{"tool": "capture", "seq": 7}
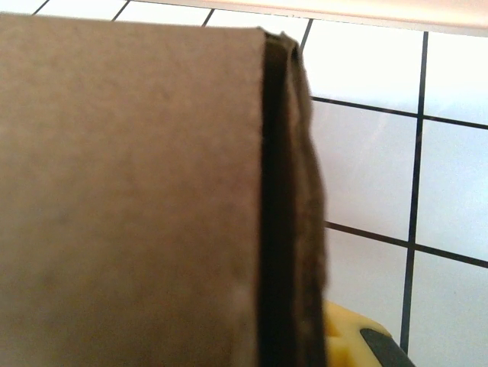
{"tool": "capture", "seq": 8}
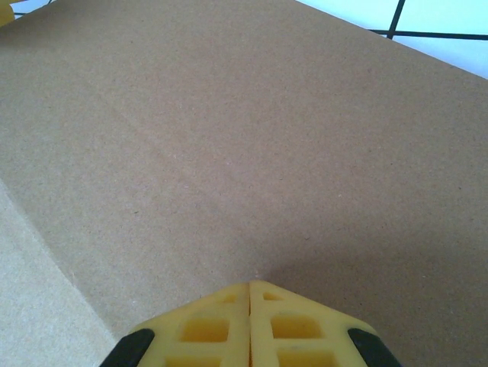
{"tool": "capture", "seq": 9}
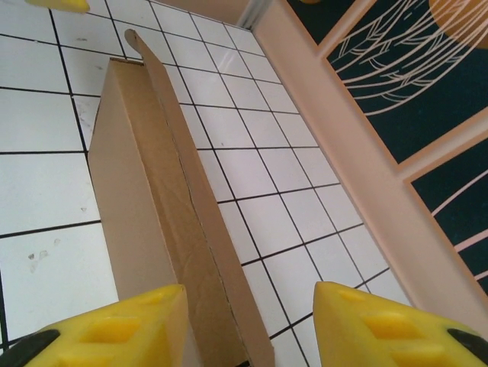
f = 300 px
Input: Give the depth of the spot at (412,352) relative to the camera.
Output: 5.7 centimetres.
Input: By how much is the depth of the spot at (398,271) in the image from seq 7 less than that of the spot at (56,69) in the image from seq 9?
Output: 26.2 centimetres.
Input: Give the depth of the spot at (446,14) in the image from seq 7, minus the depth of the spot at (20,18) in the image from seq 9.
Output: -17.9 centimetres.
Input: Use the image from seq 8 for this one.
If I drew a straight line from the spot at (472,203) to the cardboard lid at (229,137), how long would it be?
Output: 12.5 centimetres.
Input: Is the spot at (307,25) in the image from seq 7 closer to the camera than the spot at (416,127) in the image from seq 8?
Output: No.
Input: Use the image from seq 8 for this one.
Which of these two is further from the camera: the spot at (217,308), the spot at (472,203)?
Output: The spot at (472,203).
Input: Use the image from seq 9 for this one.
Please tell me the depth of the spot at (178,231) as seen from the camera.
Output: 22.0 centimetres.
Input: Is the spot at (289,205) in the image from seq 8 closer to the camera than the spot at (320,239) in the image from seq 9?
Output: Yes.
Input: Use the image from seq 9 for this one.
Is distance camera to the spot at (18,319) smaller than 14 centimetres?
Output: No.
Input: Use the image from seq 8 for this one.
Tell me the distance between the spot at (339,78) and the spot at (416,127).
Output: 5.4 centimetres.
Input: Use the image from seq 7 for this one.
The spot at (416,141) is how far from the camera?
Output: 20.7 centimetres.
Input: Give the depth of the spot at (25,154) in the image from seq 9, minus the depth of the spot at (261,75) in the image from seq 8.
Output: 15.1 centimetres.
